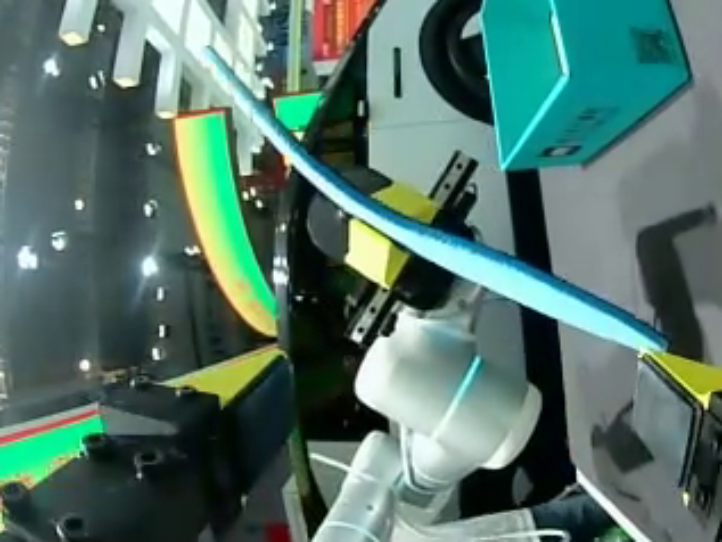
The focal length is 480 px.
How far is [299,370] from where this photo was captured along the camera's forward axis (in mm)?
2942

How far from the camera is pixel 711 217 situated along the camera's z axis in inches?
14.90

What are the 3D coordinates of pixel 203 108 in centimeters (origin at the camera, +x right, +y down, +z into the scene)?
(-268.0, -253.2, 737.2)

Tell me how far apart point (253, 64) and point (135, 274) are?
3766mm

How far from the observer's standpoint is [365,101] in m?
2.78

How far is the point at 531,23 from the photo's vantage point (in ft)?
2.44

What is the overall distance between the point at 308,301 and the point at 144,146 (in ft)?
17.24

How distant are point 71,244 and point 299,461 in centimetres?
453.1

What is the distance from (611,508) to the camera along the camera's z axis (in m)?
0.73

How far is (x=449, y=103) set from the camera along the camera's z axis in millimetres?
2714

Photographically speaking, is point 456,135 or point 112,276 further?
point 112,276

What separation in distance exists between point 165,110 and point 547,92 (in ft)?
24.10

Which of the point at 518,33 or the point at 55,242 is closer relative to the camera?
the point at 518,33

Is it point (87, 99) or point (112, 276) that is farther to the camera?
point (112, 276)

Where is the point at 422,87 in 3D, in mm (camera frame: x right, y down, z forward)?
(347, -1089, 2718)

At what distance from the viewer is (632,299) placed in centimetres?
59.7

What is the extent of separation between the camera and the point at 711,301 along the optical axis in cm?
39.5

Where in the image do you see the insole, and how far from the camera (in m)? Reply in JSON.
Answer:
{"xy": [408, 237], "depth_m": 0.191}
